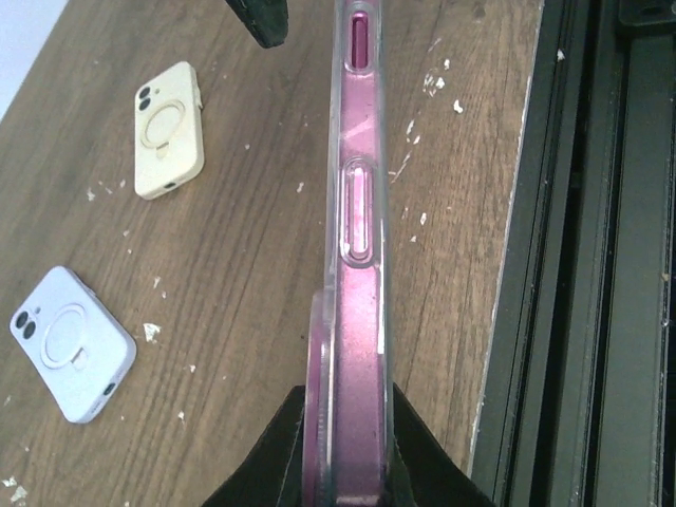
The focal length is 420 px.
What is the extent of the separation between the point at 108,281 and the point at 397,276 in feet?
0.893

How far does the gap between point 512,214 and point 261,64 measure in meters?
0.286

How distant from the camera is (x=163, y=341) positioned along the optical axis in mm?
325

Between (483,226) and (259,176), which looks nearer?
(483,226)

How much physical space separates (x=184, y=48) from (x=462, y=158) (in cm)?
36.6

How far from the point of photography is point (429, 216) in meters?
0.276

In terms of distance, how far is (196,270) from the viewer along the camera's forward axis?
0.338 meters

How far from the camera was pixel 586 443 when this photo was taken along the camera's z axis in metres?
0.200

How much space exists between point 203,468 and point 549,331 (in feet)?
0.768

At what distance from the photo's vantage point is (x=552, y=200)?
249 mm

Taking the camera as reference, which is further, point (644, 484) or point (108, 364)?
point (108, 364)

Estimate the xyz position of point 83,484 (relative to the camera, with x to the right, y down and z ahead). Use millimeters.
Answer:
(-193, 170, 305)

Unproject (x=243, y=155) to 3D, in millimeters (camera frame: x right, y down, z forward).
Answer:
(-88, -90, 366)

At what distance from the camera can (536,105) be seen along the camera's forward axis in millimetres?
276

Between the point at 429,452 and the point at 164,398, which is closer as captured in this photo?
the point at 429,452

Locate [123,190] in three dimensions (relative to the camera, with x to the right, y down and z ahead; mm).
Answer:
(-222, -67, 417)

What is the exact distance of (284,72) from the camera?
0.385 metres

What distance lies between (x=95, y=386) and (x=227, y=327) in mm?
119

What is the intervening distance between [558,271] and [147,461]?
0.301 metres

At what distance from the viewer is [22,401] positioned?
1.190ft

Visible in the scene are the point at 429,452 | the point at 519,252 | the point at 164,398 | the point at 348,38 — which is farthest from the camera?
the point at 164,398

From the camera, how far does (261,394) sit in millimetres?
276

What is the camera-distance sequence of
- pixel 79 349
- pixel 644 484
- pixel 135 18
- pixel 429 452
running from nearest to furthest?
pixel 429 452, pixel 644 484, pixel 79 349, pixel 135 18
